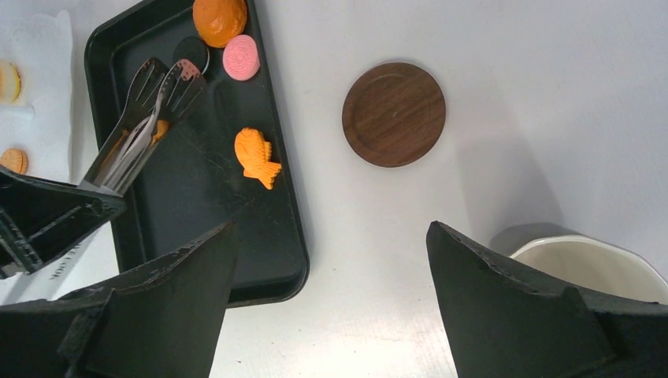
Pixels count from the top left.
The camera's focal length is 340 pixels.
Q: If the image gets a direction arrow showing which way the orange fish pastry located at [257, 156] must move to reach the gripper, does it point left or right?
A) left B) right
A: B
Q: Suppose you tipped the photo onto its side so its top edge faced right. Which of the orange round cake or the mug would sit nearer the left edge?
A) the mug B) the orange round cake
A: A
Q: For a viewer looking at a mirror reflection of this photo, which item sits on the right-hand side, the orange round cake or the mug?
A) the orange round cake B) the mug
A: A
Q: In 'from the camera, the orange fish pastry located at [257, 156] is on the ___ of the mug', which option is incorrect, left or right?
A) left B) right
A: B
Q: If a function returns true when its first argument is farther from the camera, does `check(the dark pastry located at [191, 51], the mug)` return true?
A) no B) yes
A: B
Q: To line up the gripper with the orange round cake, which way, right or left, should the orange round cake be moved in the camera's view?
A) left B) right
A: B
